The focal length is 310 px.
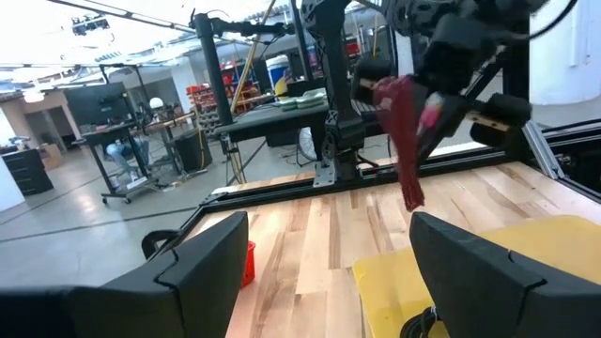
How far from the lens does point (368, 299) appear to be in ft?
1.218

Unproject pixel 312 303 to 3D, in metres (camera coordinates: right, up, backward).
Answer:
(0.012, -0.168, -0.387)

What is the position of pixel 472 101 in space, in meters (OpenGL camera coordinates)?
(0.184, 0.076, -0.328)

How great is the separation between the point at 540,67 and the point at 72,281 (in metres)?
4.997

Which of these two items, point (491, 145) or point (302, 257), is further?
point (302, 257)

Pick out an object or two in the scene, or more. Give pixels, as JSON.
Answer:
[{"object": "cable", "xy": [429, 320]}]

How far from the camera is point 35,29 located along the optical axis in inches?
161.46

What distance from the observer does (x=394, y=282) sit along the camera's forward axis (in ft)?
1.275

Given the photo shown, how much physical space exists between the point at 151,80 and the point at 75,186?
215.1 cm

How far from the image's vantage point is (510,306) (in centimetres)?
6.2

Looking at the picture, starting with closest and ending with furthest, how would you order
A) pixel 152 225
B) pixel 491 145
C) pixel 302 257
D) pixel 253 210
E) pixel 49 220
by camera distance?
pixel 491 145
pixel 302 257
pixel 253 210
pixel 152 225
pixel 49 220

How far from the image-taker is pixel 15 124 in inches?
179.41

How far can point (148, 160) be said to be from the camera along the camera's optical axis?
3.766 m

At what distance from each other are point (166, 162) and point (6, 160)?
2.541 meters

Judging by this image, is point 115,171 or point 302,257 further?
point 115,171

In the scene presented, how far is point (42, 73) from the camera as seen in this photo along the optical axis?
445.6 cm

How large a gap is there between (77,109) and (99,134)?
0.331 metres

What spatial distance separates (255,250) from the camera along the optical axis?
21.36 inches
